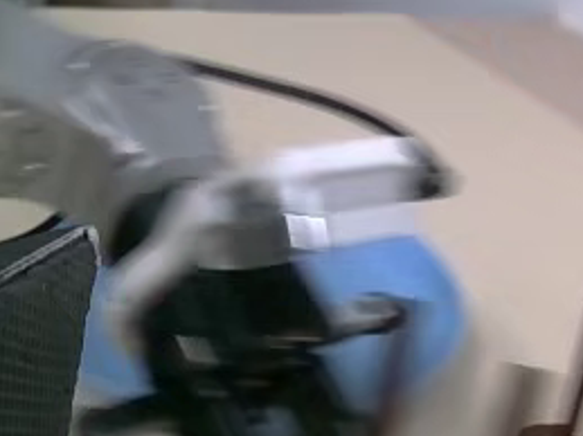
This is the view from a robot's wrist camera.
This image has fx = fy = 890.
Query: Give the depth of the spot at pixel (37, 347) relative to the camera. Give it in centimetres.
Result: It's 8.5 cm away.
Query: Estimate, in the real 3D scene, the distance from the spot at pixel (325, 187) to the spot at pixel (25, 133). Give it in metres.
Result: ~0.106 m
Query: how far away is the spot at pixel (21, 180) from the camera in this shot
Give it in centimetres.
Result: It's 29.1 cm away.
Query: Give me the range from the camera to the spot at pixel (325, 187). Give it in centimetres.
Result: It's 23.1 cm away.
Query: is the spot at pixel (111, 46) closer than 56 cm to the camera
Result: yes
